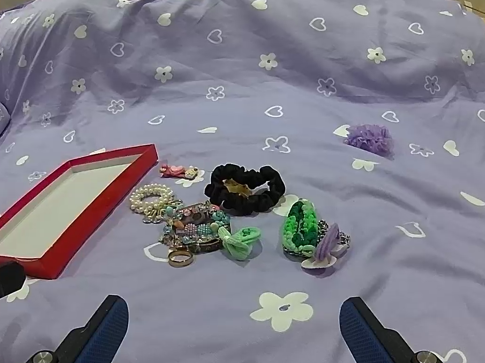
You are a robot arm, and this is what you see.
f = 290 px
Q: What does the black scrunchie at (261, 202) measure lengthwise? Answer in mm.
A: 90 millimetres, roughly.
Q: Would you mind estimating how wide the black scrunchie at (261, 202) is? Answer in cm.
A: Best guess: 5.1 centimetres.
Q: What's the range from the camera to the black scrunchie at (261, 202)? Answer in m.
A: That's 0.314 metres.
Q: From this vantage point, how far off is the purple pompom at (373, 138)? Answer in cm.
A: The depth is 38.8 centimetres.
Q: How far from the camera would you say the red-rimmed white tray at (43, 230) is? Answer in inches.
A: 13.8 inches from the camera.
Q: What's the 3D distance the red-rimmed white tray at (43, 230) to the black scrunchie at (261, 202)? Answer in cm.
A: Estimated: 30.5 centimetres.
